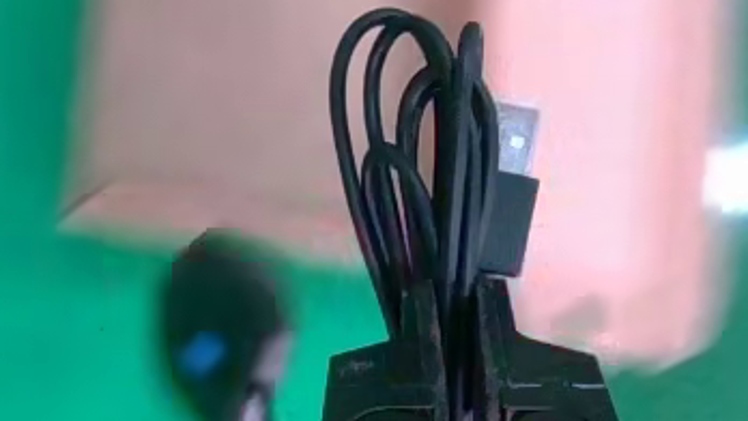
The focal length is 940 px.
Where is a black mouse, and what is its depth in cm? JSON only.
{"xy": [226, 338], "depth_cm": 41.3}
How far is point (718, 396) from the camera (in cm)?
54.8
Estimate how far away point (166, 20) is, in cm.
40.6
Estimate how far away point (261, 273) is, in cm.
42.1
